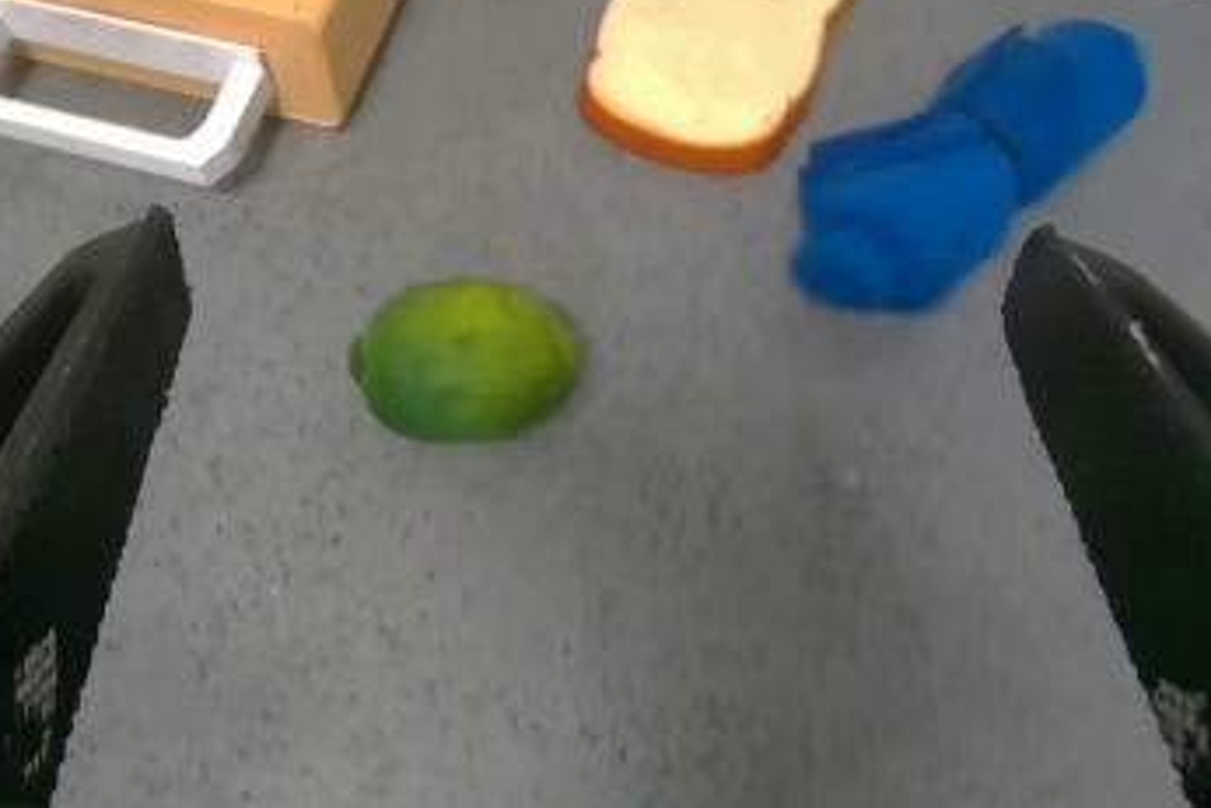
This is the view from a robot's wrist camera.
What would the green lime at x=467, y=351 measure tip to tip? Around 8.6 centimetres
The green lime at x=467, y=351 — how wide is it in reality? Around 5.8 centimetres
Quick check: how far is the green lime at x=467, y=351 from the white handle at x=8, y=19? Around 28.1 centimetres
